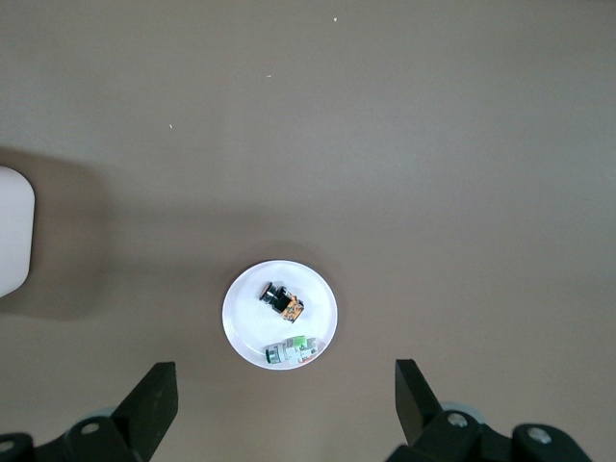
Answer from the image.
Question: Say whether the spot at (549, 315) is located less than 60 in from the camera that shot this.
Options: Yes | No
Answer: Yes

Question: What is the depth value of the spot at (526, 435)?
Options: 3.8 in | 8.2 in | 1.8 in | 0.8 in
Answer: 3.8 in

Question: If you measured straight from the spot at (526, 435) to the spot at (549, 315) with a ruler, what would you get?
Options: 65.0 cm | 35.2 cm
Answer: 65.0 cm

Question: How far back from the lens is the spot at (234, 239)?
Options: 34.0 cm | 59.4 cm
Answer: 59.4 cm

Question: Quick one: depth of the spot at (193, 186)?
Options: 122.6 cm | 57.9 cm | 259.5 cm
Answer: 57.9 cm

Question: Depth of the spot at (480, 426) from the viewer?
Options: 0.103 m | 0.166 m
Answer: 0.103 m

